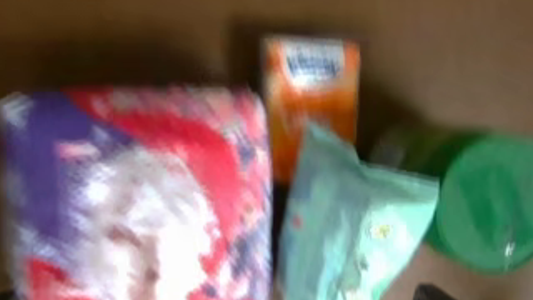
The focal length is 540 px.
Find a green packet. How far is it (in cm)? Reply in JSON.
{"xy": [358, 205], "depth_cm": 24.9}
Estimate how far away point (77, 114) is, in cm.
24.3
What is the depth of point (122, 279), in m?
0.24
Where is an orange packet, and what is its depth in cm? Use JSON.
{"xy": [310, 82], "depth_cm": 28.8}
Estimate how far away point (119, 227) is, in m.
0.24
